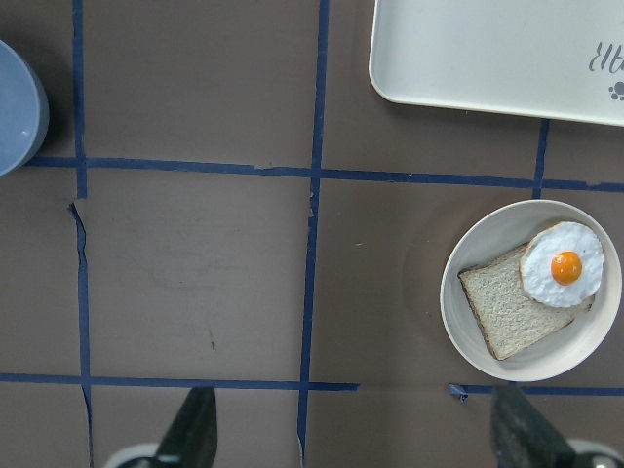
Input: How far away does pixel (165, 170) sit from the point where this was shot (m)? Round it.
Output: Approximately 0.46 m.
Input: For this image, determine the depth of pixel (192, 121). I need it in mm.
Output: Around 452 mm.
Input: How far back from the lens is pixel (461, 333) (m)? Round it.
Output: Roughly 0.49 m from the viewpoint.
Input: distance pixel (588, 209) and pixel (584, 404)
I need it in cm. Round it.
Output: Approximately 23 cm.
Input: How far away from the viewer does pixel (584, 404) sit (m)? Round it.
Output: 0.54 m, roughly.
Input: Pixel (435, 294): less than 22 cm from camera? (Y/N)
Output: N
